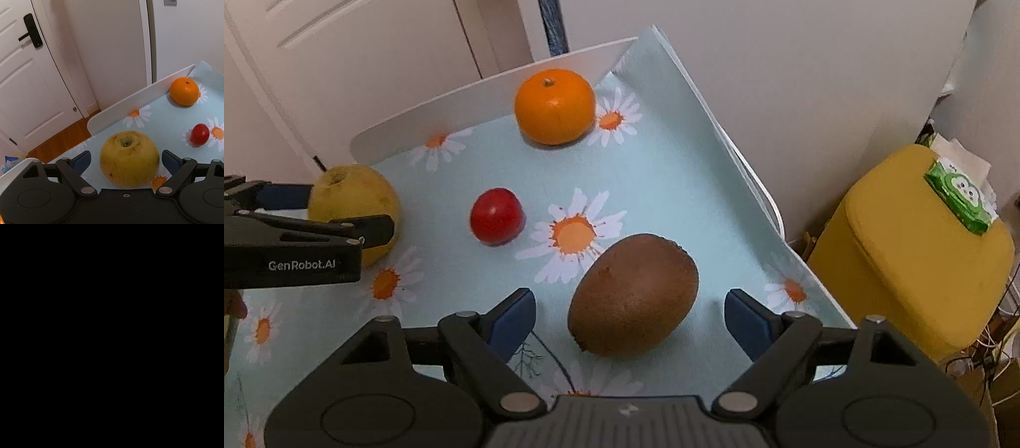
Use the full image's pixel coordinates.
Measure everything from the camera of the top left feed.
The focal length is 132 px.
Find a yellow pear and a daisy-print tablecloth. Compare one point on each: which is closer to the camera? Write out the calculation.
Yellow pear: pixel (129, 159), depth: about 12.7 cm
Daisy-print tablecloth: pixel (163, 122), depth: about 22.2 cm
Compare the depths: 12.7 < 22.2
Closer: yellow pear
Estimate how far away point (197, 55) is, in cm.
38.5
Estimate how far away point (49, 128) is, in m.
1.139
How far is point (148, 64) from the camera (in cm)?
29.2
